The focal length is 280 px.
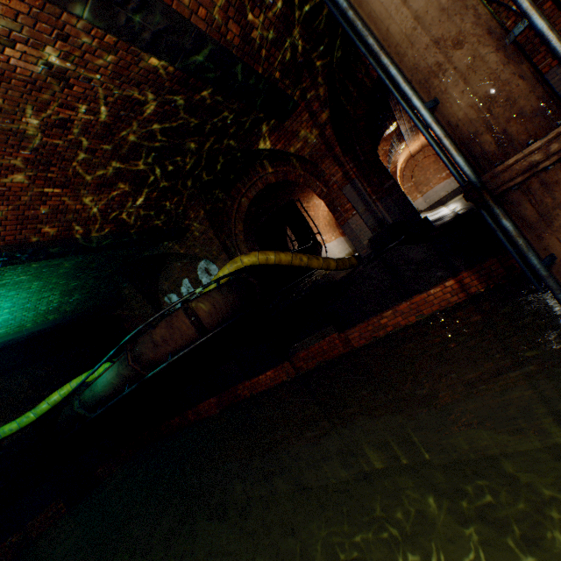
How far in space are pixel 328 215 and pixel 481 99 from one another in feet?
56.6

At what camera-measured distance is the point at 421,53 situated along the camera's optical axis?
3.10 metres

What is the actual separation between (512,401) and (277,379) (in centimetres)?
507

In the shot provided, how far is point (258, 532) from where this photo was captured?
332 inches

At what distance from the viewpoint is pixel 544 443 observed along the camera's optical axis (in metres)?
5.14

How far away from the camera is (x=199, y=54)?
161 inches

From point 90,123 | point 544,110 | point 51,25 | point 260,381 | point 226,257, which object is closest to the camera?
point 544,110

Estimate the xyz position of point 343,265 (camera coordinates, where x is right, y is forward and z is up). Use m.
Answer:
(1.98, 8.86, 0.48)

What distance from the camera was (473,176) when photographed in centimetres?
304

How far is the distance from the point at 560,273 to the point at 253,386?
711 centimetres

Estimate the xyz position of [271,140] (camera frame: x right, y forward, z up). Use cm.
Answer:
(-24, 737, 367)

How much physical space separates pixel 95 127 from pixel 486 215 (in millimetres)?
6232

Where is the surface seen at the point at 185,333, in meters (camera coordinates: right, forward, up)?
(-2.26, 6.66, -1.26)

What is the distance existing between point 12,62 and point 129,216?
405 centimetres

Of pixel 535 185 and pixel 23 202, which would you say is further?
pixel 23 202

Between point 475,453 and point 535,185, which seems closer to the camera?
point 535,185

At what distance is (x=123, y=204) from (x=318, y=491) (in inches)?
357

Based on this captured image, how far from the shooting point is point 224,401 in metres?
8.91

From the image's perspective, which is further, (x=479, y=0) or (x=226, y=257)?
(x=226, y=257)

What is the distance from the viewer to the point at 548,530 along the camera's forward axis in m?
4.50

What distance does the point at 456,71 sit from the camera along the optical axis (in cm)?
296

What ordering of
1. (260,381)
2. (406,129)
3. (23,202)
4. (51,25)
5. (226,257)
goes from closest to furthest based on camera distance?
1. (51,25)
2. (23,202)
3. (260,381)
4. (226,257)
5. (406,129)

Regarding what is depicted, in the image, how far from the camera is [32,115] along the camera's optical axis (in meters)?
3.96
